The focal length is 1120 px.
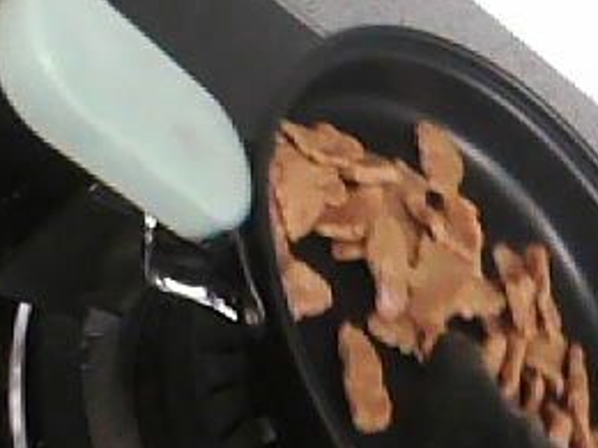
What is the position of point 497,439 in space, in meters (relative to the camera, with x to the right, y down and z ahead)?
(0.018, 0.020, 0.105)

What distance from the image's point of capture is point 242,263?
23.9 centimetres

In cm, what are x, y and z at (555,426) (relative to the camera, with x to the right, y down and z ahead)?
(6.4, 5.1, 29.5)

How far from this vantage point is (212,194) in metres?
0.207

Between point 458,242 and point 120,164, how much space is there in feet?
0.463

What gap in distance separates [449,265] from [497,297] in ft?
0.066

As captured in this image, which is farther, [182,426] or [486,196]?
[486,196]

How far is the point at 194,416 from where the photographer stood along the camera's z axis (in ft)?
0.908

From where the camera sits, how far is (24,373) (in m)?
0.277

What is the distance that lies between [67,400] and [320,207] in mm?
79

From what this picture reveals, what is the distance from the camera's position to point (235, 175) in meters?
0.216

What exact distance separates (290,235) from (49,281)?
0.195 feet

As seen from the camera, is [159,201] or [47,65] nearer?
[47,65]

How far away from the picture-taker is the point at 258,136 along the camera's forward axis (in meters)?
0.255

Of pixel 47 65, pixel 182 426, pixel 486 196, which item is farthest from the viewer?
pixel 486 196

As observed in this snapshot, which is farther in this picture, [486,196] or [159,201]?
[486,196]

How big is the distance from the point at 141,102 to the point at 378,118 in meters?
0.140

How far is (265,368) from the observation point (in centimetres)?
23.8

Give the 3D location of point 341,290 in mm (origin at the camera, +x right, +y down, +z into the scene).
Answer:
(10, 17, 283)

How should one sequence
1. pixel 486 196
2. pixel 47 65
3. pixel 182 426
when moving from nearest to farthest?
pixel 47 65, pixel 182 426, pixel 486 196

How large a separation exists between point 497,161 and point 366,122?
0.048m

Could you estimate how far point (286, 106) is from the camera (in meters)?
0.266

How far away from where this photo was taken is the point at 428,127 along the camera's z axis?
334mm
